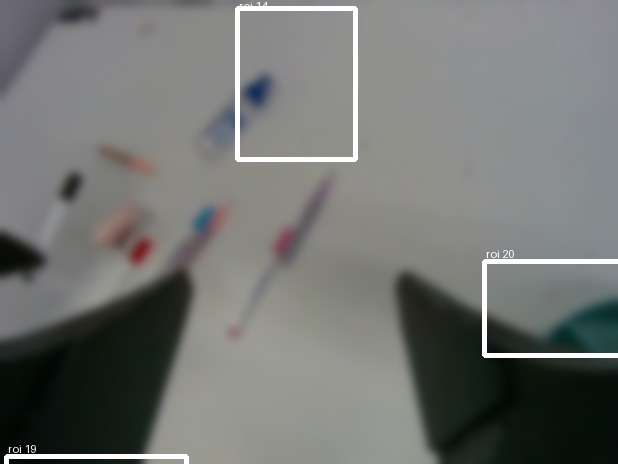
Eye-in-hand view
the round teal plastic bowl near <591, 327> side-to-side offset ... Right by 20 cm.
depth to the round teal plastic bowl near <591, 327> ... 25 cm.
